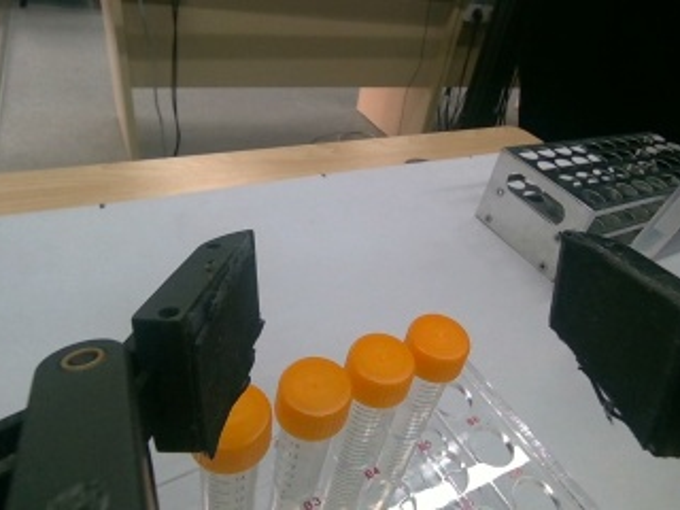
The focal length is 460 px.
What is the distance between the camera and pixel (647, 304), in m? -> Estimated at 0.074 metres.
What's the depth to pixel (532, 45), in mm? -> It's about 1416 millimetres away.
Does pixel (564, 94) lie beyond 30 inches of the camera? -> yes
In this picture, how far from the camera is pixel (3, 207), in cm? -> I'd estimate 38.5 centimetres.
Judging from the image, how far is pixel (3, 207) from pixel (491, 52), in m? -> Best guess: 1.433 metres.
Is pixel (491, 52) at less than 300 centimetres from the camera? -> yes
